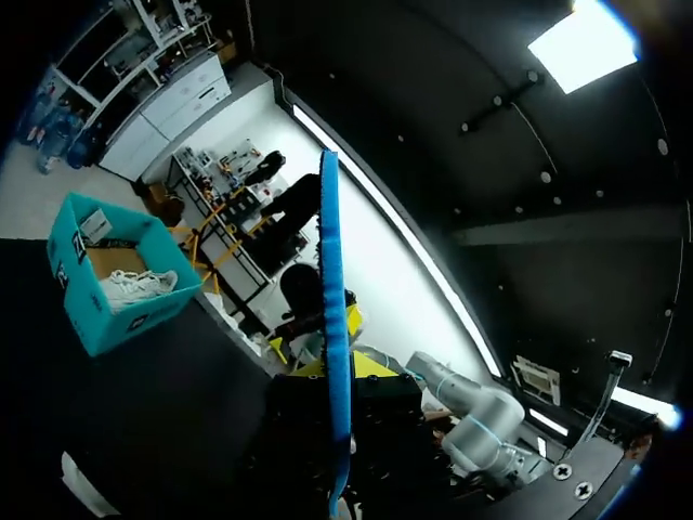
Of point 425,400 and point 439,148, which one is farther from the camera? point 425,400
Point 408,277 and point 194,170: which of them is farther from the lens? point 408,277
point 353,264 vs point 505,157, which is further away point 353,264
